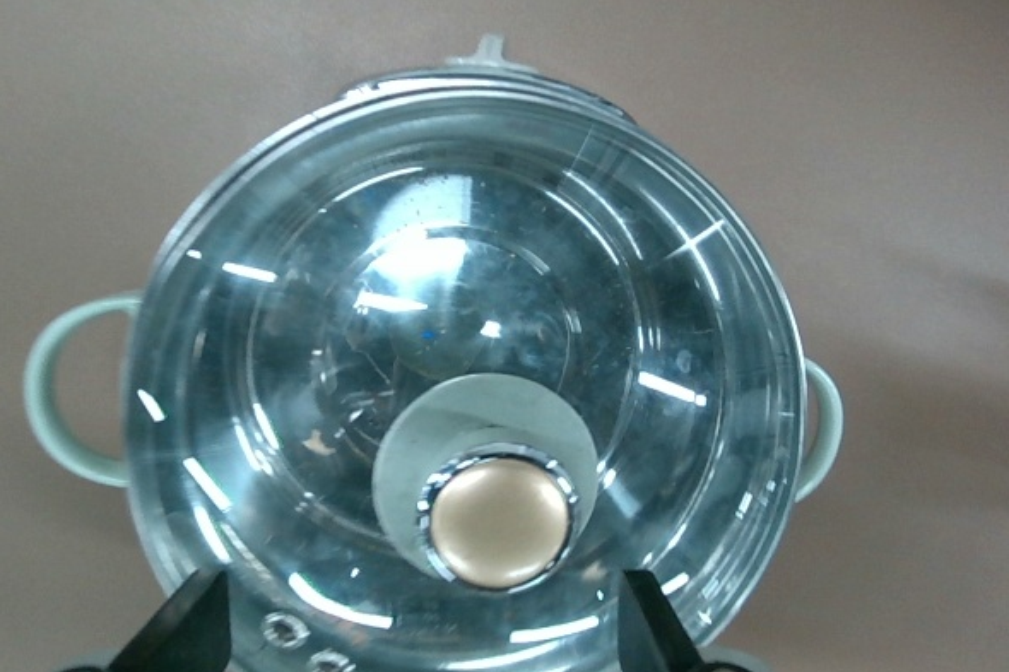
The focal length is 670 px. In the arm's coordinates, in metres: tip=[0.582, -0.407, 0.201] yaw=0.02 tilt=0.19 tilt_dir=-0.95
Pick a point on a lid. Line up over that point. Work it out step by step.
Lid: pixel (356, 308)
Where the gripper would land: (422, 550)
Error right in the image ≈ -0.021 m
Error up in the image ≈ 0.043 m
Image right, in the arm's axes = (cos(yaw), sin(yaw)) = (cos(0.02), sin(0.02)) = (1.000, 0.020)
Image up, in the arm's axes = (-sin(yaw), cos(yaw)) = (-0.020, 1.000)
Move = error right × image right + error up × image up = -0.021 × (1.000, 0.020) + 0.043 × (-0.020, 1.000) = (-0.022, 0.043) m
Goal = tip + move = (0.582, -0.407) + (-0.022, 0.043) = (0.560, -0.364) m
Distance to move = √((-0.022)² + 0.043²) = 0.048 m
Lined up already (within 0.02 m)? 0.048 ≥ 0.02, so no
